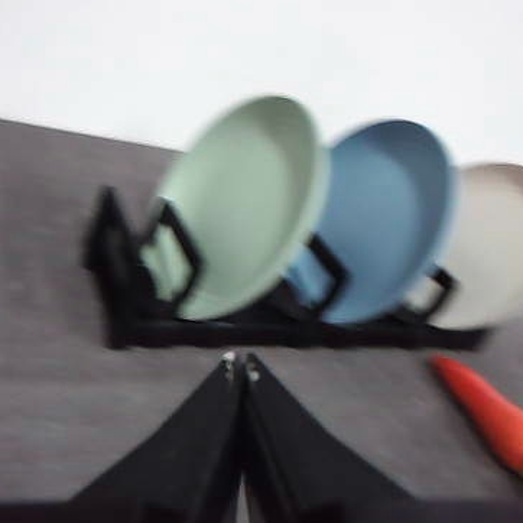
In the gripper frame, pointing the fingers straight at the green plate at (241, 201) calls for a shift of 0.1cm right and 9.0cm down.
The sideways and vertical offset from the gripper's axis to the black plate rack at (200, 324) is 3.3cm left and 17.3cm down.
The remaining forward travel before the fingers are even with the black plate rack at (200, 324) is 35.5cm.
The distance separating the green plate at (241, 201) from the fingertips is 43.0cm.
